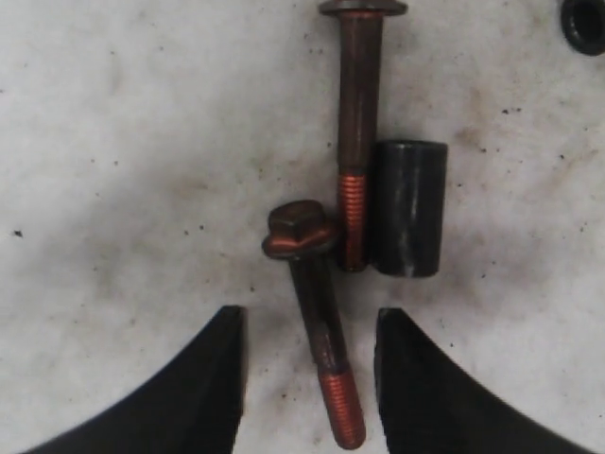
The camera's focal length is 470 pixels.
> Teleop here, how wide is the sleeve @ (408,209) so I can set the jaws?
Roughly 0.018 meters.
> Could you tell me how far apart the bolt @ (321,331) and the sleeve @ (408,209) really are?
About 0.040 meters.
> Need to know how long the sleeve @ (408,209) is before moving on.
Best guess, 0.034 meters.
